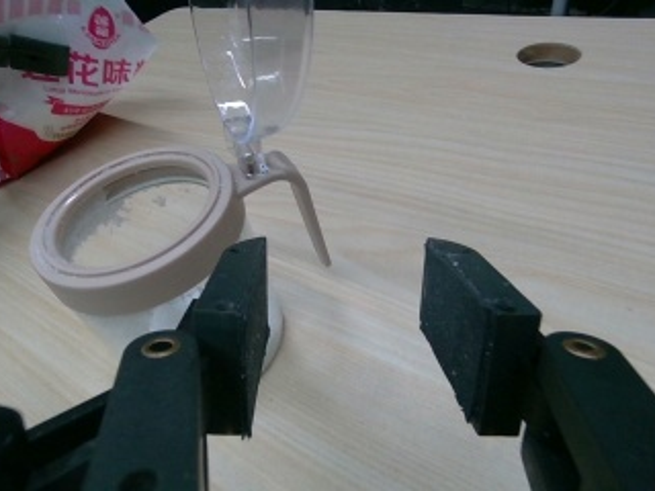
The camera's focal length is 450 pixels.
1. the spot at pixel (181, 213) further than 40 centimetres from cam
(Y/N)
N
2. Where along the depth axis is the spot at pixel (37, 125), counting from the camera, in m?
Estimated at 0.356 metres.
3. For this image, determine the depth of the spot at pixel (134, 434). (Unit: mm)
Somewhere near 51 millimetres.
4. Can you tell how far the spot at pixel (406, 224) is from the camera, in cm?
The spot at pixel (406, 224) sits about 26.9 centimetres away.
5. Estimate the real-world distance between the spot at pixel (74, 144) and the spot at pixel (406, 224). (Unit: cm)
Approximately 32.9 centimetres.
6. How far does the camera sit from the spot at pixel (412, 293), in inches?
Roughly 9.1 inches from the viewpoint.
